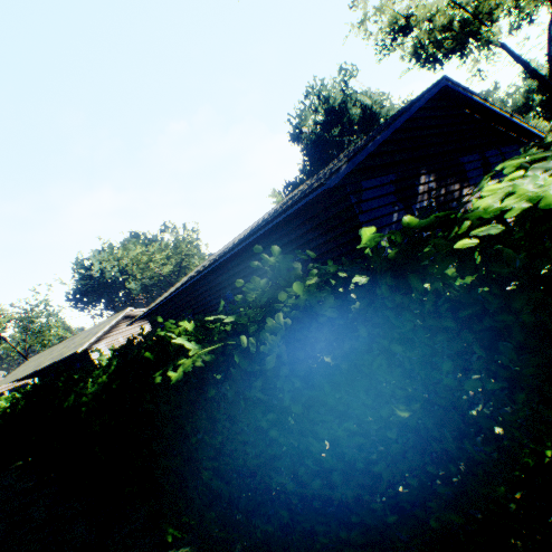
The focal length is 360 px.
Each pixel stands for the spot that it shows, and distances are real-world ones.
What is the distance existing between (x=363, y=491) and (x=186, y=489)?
3.57 meters

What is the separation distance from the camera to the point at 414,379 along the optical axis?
5.88ft

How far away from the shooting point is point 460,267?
1.52 meters

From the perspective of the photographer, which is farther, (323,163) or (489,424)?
(323,163)

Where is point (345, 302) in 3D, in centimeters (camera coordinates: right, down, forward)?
(42, 16, 212)

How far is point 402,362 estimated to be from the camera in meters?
1.82

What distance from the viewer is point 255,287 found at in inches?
99.9

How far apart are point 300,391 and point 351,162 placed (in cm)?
632

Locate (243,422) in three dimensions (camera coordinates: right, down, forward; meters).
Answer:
(-0.28, 1.28, 3.03)

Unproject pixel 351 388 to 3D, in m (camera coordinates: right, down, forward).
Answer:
(0.47, 0.70, 2.16)

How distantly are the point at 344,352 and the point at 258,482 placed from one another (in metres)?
1.81

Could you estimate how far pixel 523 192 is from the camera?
1151 mm

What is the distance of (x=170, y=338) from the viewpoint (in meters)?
3.47

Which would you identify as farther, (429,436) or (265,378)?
(265,378)

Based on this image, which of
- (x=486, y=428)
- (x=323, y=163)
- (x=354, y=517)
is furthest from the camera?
(x=323, y=163)

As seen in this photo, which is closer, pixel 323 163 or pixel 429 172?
pixel 429 172

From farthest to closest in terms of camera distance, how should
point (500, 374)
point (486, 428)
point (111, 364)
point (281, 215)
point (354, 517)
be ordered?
point (281, 215) → point (111, 364) → point (354, 517) → point (486, 428) → point (500, 374)

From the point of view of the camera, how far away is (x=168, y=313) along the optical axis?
822 inches

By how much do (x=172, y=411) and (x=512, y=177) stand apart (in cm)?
419

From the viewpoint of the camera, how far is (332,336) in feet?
6.77

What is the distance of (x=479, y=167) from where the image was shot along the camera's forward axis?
1187 cm

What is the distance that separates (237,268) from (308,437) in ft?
35.9

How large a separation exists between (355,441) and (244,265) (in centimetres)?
1069
